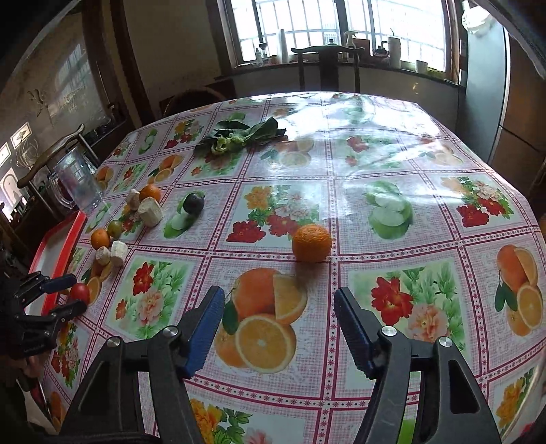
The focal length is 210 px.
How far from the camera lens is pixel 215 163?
1.082ft

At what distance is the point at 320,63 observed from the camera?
0.986 meters

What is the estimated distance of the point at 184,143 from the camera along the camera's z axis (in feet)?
1.308

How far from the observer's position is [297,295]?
16.6cm

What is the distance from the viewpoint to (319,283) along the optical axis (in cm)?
16.9

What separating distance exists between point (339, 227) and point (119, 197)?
16.86 inches

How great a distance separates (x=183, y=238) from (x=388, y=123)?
383mm

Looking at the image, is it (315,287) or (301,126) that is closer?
(315,287)

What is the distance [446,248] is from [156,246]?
12.39 inches

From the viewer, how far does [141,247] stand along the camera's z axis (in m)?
0.234

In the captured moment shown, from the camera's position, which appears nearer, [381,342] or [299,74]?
[381,342]

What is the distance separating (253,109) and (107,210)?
38.3cm

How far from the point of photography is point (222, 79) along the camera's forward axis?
128.3 cm

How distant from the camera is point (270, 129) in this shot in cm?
32.9

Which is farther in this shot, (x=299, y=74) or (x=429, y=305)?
(x=299, y=74)

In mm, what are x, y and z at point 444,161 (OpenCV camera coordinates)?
(240, -107, 219)

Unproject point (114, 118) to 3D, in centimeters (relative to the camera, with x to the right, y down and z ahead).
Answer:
(-126.3, -90.1, 106.0)

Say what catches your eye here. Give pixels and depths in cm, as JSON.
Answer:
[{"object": "small orange", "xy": [311, 243], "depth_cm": 16.9}]
